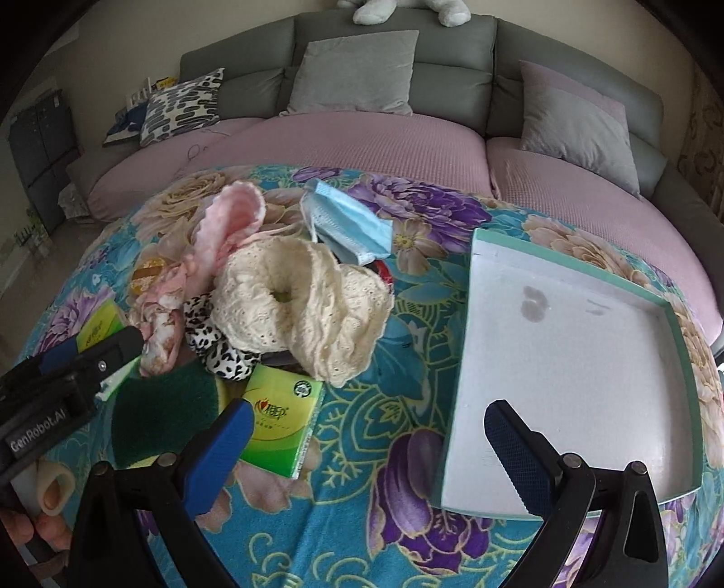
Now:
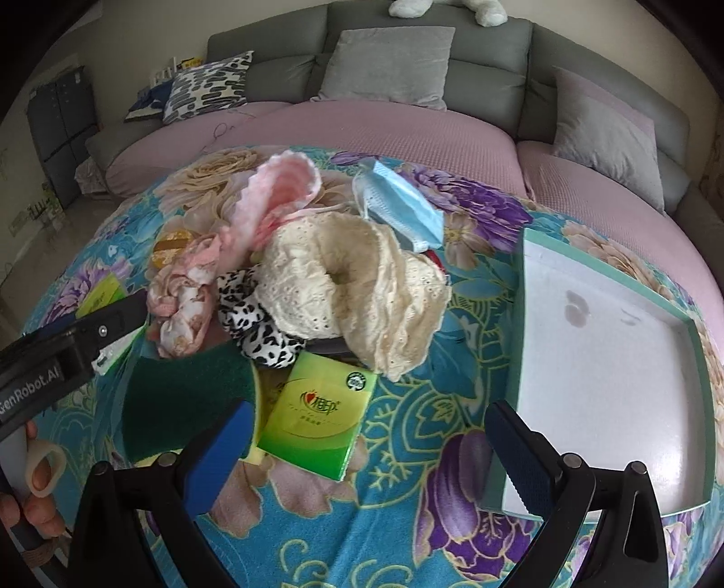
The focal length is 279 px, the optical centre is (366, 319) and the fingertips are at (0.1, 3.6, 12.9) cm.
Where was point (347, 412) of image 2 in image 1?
[294, 417]
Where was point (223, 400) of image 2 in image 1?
[193, 411]
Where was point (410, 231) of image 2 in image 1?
[356, 244]
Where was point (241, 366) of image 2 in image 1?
[206, 380]
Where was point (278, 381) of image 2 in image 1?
[240, 391]
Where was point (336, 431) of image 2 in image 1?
[285, 434]
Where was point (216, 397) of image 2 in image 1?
[187, 409]
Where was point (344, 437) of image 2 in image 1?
[293, 439]
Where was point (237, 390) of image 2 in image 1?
[203, 402]
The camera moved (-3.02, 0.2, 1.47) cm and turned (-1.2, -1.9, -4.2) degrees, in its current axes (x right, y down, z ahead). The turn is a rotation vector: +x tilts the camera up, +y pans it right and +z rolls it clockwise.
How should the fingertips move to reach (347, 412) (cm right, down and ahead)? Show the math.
In image 1: (294, 417)
Lens distortion: too large to triangulate
Depth by eye ≈ 13.8 cm
Right of the camera ≈ -1.0 cm
Down from the camera ≈ 4.8 cm
Offset = (right, down, depth) − fingertips = (-1.0, 4.8, 13.8) − (0.1, 3.6, 12.9) = (-1.1, 1.2, 0.9) cm
Between the fingers? maybe
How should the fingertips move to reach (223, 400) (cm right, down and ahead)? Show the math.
In image 1: (193, 411)
Lens distortion: too large to triangulate
Depth by eye ≈ 13.3 cm
Right of the camera ≈ -7.8 cm
Down from the camera ≈ 4.4 cm
Offset = (right, down, depth) − fingertips = (-7.8, 4.4, 13.3) − (0.1, 3.6, 12.9) = (-7.9, 0.8, 0.4) cm
Between the fingers? no
